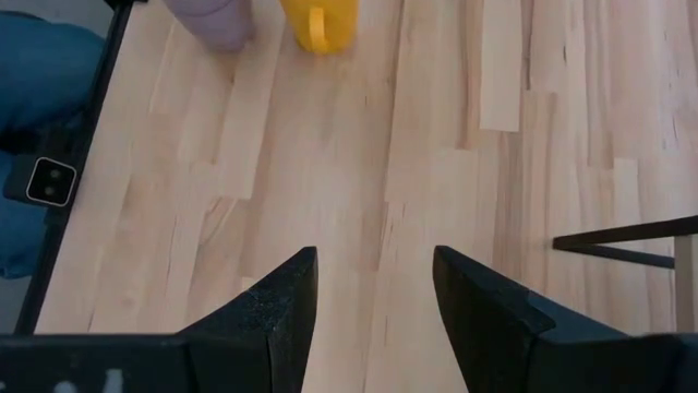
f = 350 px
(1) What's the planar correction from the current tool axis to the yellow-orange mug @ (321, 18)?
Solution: 3.3 centimetres left; 9.8 centimetres up
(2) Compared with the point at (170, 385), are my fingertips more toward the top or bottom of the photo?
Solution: top
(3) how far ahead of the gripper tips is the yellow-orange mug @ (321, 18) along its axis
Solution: 26.5 centimetres
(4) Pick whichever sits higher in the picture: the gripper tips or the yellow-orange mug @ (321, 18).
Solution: the yellow-orange mug @ (321, 18)
